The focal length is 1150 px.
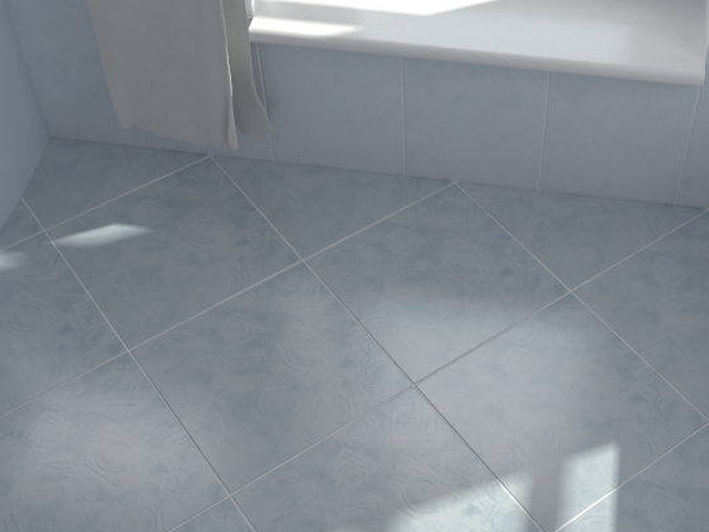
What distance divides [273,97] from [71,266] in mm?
459

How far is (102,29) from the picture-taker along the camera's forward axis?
196 cm

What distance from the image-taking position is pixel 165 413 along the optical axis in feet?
6.00

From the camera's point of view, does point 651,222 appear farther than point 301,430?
Yes

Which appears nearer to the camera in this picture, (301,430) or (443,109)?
(301,430)

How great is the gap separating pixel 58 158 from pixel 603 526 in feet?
4.06

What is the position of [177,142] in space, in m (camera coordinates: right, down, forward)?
(-0.33, -0.24, 2.22)

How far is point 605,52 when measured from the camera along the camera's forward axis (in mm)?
1849

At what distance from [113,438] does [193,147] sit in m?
0.64

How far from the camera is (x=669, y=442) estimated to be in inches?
68.3

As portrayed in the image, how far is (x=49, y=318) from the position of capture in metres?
1.97

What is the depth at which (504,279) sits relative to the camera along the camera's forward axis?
197cm

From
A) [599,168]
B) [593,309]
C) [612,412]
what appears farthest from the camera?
[599,168]

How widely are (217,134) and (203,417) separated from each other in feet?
1.72

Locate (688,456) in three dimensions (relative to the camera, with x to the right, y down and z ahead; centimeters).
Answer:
(51, 29, 172)

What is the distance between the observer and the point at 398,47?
1889 millimetres

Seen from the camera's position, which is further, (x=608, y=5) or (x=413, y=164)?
(x=413, y=164)

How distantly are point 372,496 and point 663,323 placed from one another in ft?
1.89

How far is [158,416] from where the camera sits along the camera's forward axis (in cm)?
183

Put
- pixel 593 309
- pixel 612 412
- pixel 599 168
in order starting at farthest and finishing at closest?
pixel 599 168 → pixel 593 309 → pixel 612 412

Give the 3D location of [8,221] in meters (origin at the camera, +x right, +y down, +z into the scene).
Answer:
(-0.62, -0.08, 2.13)

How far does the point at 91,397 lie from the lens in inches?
73.2

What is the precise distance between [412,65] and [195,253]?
50cm
